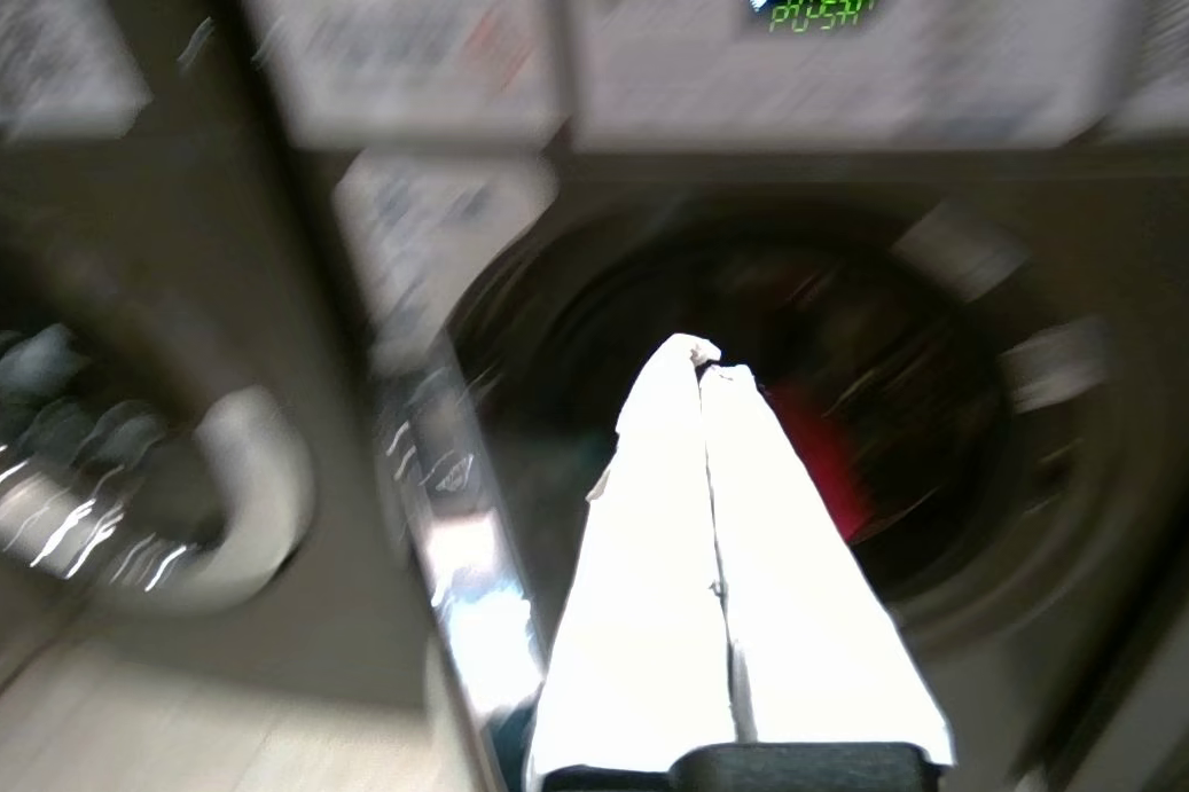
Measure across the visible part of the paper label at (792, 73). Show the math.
Real size ≈ 27.8 cm
Opposite edges: (576, 73), (1112, 73)
Size in the image = 1112 − 576 = 536 px
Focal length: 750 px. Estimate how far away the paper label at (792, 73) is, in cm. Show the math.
Distance from the camera = focal length × real size ÷ size in the image = 750 × 27.8 ÷ 536 = 38.9 cm
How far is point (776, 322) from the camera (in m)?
0.523
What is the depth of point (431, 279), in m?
0.515
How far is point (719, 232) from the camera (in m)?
0.479
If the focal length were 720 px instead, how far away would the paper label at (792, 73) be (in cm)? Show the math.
Distance from the camera = focal length × real size ÷ size in the image = 720 × 27.8 ÷ 536 = 37.3 cm
